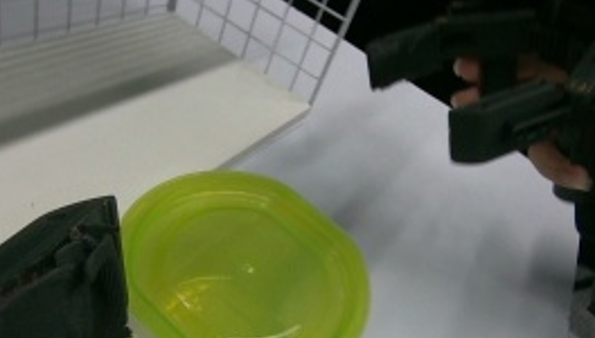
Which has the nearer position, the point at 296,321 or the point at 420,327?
the point at 296,321

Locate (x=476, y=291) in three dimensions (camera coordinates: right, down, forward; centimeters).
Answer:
(12.2, 8.4, 32.6)

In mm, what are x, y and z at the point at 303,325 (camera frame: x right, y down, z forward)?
(2, 62, 189)

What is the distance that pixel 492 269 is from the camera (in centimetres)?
35.1

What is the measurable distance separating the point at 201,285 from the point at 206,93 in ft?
0.656

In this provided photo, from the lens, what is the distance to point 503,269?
357 mm

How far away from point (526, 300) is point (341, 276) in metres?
0.196

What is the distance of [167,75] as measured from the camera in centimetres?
35.9

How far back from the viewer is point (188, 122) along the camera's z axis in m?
0.328

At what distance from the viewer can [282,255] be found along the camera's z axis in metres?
0.213

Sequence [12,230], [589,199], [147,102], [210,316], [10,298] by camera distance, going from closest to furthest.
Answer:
[10,298]
[210,316]
[12,230]
[589,199]
[147,102]

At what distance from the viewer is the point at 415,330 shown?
0.925 feet

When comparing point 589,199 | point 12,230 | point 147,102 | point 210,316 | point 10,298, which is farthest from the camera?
point 147,102

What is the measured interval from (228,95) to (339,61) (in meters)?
0.186

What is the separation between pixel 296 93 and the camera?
0.406 meters

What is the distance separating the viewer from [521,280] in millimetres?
353

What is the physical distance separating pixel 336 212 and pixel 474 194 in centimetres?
15.0

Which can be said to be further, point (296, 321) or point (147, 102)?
point (147, 102)

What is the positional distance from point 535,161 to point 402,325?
0.121 metres

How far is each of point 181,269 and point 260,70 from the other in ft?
0.827

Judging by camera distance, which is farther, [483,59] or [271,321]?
[483,59]

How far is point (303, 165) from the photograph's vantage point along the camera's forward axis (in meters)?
0.362

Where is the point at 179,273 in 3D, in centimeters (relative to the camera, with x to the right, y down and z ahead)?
(-4.6, 4.1, 18.8)
